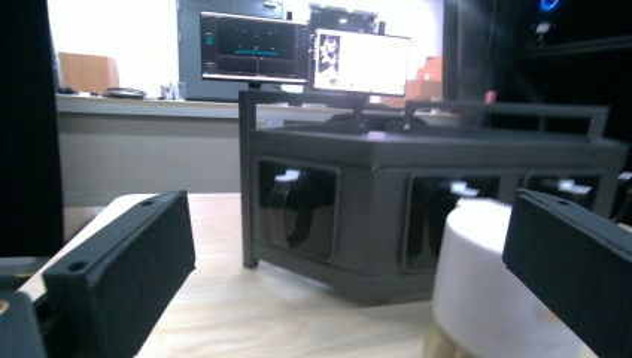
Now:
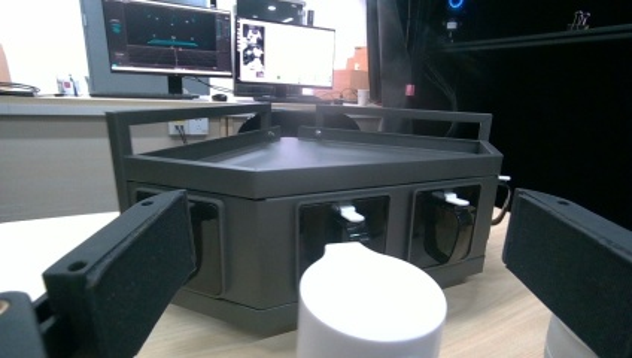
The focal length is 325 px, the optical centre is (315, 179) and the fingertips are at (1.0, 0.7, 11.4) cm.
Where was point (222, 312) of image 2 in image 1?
[328, 277]
